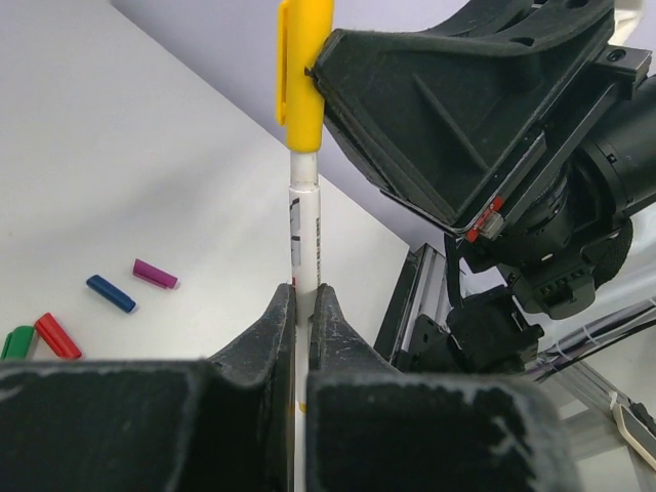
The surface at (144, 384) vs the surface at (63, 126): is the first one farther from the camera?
No.
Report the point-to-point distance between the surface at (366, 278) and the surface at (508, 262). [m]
0.317 m.
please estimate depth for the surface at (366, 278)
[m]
0.565 m.
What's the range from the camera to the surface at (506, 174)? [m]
0.147 m.
